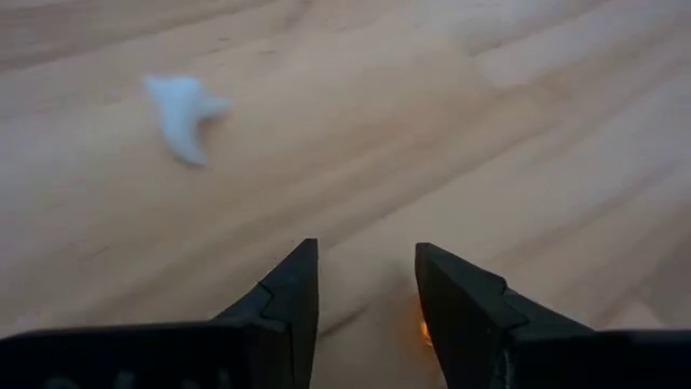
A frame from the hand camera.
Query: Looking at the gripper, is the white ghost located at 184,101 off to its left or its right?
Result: left
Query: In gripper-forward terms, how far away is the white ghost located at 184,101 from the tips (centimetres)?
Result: 2.2
